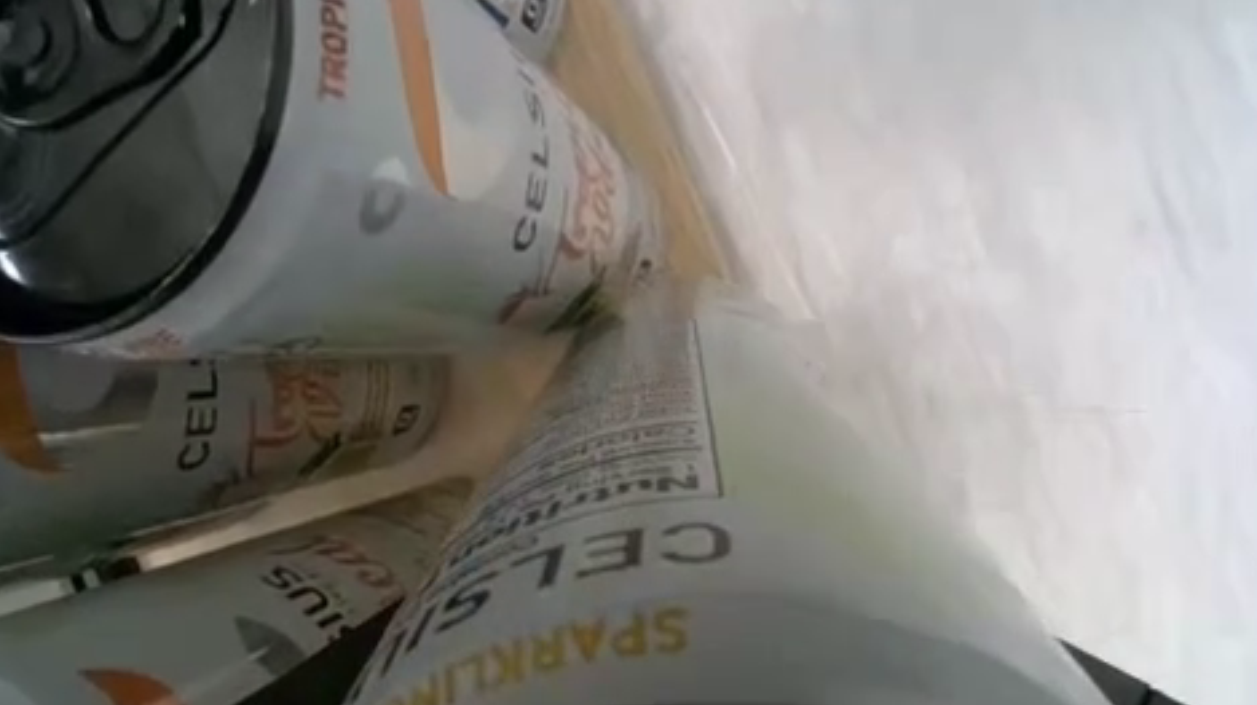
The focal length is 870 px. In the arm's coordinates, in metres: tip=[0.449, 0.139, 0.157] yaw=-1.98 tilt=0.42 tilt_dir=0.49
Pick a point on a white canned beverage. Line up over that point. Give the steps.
White canned beverage: at (703, 593)
Where the gripper would land: (656, 617)
Error right in the image ≈ 0.014 m
Error up in the image ≈ 0.015 m
Image right, in the arm's axes = (cos(yaw), sin(yaw)) = (cos(-1.98), sin(-1.98)) = (-0.398, -0.917)
Image up, in the arm's axes = (-sin(yaw), cos(yaw)) = (0.917, -0.398)
Move = error right × image right + error up × image up = 0.014 × (-0.398, -0.917) + 0.015 × (0.917, -0.398) = (0.008, -0.019) m
Goal = tip + move = (0.449, 0.139) + (0.008, -0.019) = (0.457, 0.120) m
Distance to move = √(0.008² + (-0.019)²) = 0.021 m
Lined up to begin with (within 0.02 m)? 0.021 ≥ 0.02, so no
